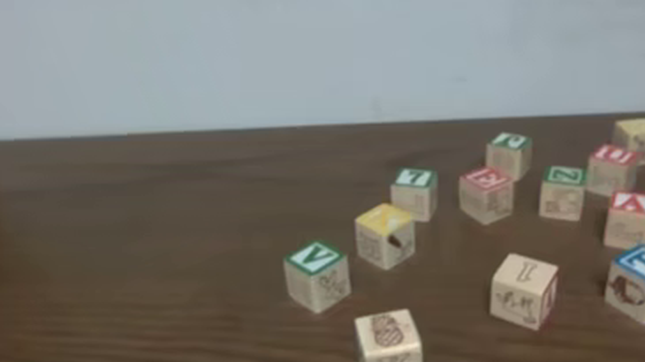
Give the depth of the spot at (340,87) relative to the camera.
It's 0.614 meters away.
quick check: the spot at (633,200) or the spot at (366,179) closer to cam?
That would be the spot at (633,200).
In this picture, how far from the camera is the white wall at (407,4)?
Around 0.566 meters.
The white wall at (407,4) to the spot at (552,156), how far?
Approximately 0.202 meters.
